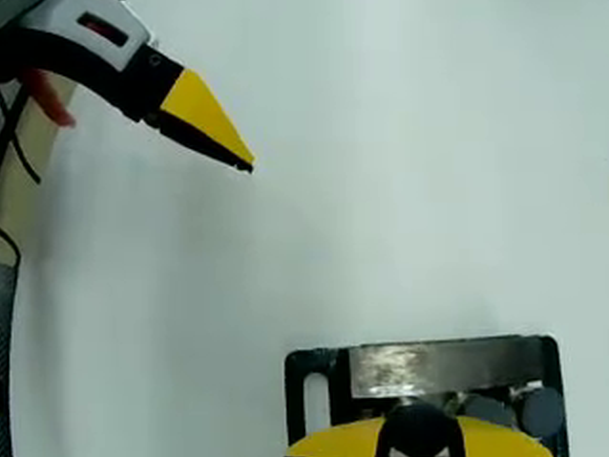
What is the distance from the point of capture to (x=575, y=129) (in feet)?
0.74

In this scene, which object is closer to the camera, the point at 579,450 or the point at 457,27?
the point at 579,450

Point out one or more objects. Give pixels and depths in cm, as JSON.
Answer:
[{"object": "rubber stopper", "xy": [419, 429], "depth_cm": 10.8}]

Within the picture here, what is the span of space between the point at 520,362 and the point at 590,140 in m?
0.18

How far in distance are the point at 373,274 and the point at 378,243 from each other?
17 millimetres

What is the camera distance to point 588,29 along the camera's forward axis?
268 mm

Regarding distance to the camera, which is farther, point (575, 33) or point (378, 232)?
point (575, 33)

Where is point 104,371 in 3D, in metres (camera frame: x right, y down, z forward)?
(-0.111, 0.073, 0.187)

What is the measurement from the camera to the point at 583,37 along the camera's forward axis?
0.26 meters

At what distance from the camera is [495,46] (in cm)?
25.6

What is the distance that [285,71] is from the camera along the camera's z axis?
0.25 meters

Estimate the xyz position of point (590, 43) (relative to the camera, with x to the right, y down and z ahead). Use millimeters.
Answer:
(239, -168, 261)

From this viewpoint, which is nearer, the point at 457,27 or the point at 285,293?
the point at 285,293

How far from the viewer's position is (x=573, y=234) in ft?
0.65

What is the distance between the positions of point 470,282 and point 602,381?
9.6 cm

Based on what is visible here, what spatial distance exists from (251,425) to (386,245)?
0.367 ft

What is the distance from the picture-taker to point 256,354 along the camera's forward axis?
0.19m

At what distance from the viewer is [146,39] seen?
14.2cm
